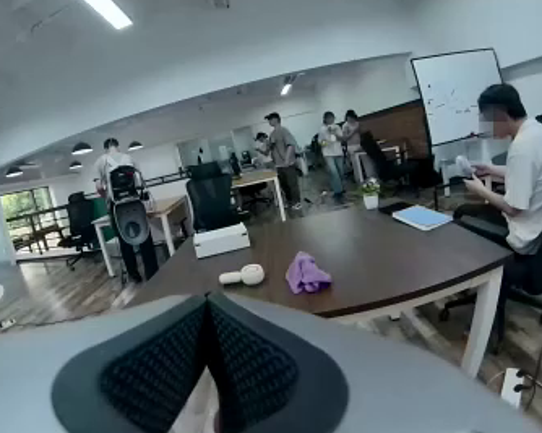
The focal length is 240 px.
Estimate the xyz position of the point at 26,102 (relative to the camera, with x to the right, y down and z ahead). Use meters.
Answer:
(-4.394, -1.968, 2.751)

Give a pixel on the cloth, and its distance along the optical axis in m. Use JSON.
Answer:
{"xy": [309, 271], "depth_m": 0.752}

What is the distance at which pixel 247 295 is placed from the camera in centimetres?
75.0

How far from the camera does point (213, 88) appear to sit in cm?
310.5

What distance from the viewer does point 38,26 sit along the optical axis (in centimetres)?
125.8

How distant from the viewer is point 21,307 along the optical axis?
1.979 m

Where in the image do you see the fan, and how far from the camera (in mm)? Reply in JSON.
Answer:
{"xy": [242, 276], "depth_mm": 811}

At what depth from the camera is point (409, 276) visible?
2.225ft

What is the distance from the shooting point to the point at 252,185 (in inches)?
196.22

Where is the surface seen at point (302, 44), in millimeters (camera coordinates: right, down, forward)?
(558, -2402, 3032)

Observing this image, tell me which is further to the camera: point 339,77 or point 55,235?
point 339,77

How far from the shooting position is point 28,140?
9.743ft

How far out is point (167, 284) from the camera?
34.72 inches

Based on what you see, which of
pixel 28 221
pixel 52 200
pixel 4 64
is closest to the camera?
pixel 4 64

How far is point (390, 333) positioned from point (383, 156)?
303.5 cm

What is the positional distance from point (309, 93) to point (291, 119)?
2.470ft

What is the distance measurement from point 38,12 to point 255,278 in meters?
4.121

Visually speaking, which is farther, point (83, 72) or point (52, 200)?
point (52, 200)

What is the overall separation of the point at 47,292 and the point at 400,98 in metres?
6.436
